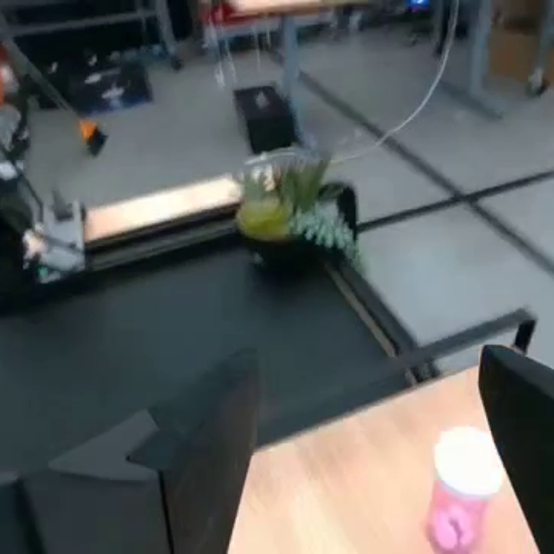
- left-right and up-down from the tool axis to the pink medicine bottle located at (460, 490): right by 4.0 cm / down by 7.9 cm
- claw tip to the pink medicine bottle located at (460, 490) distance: 9.9 cm
